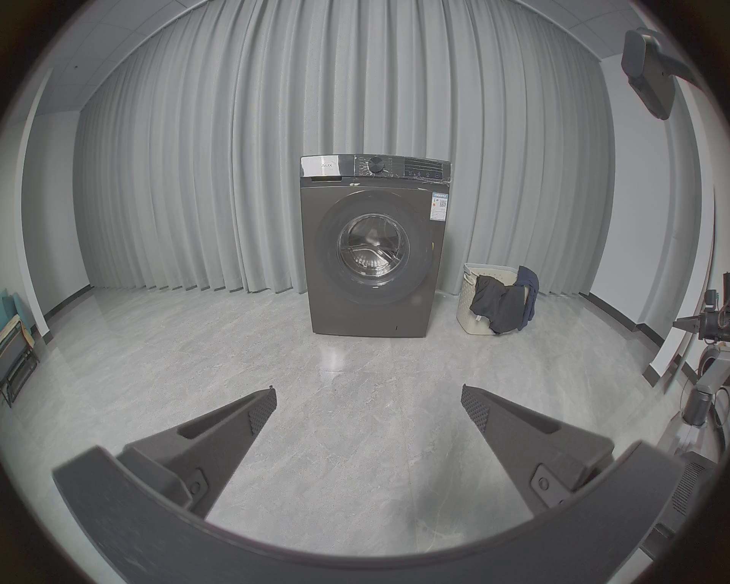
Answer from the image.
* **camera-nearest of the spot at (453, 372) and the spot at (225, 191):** The spot at (453, 372)
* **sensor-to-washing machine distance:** 32 inches
